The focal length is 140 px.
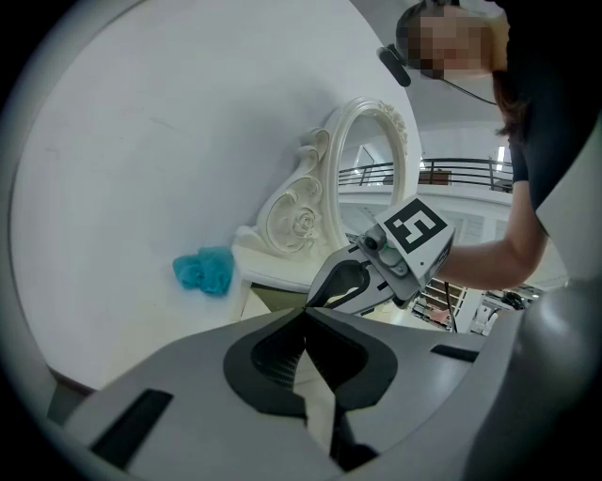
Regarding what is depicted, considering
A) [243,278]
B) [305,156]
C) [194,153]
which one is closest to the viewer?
[243,278]

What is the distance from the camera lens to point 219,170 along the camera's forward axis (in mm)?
244

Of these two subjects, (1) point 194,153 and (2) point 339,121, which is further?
(2) point 339,121

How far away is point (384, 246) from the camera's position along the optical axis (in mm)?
158

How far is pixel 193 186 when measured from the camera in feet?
0.73

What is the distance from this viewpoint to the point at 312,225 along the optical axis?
0.32m

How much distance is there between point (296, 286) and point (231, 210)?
20.4cm

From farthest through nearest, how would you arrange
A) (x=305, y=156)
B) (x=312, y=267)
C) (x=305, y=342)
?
(x=312, y=267)
(x=305, y=156)
(x=305, y=342)

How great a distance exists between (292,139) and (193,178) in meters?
0.24

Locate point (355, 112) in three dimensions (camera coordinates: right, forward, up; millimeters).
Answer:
(158, 329, 383)

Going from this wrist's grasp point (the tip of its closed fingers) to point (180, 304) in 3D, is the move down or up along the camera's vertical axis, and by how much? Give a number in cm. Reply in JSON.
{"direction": "down", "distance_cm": 6.1}

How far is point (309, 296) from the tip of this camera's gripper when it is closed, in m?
0.07

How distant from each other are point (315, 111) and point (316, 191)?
0.25 meters

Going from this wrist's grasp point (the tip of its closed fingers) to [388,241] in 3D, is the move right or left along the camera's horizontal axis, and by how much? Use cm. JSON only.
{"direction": "right", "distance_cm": 9.2}

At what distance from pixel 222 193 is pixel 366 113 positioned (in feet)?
1.76

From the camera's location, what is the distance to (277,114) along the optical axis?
0.27m

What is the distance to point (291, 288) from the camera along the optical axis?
0.18 m

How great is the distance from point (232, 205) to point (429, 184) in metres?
3.71

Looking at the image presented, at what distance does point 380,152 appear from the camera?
53.6cm

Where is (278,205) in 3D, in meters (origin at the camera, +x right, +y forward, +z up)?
(-0.048, 0.283, 0.069)

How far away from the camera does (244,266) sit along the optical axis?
0.17 meters

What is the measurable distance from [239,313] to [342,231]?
0.33 metres

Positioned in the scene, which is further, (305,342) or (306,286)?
(306,286)

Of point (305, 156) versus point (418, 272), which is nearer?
point (418, 272)

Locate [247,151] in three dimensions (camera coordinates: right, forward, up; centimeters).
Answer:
(-11.7, 26.6, 18.8)

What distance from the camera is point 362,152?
468mm

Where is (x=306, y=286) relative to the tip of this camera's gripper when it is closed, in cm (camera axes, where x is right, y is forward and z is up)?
(-0.3, 9.0, -1.5)
